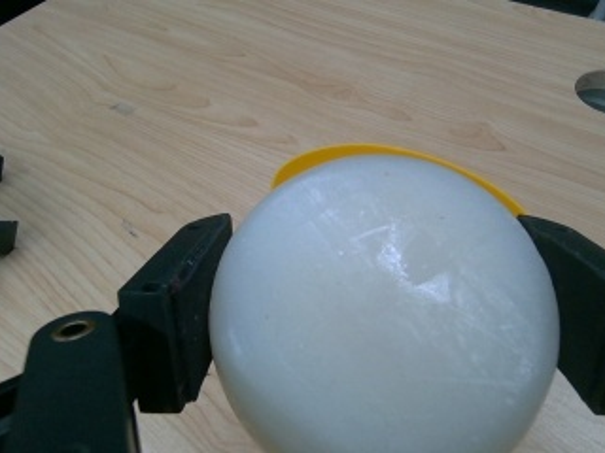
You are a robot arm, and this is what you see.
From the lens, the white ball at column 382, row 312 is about 7 centimeters away.
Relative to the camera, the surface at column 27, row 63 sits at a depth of 41 centimeters.
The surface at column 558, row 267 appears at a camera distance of 8 centimeters.
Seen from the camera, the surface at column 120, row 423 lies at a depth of 5 centimeters.
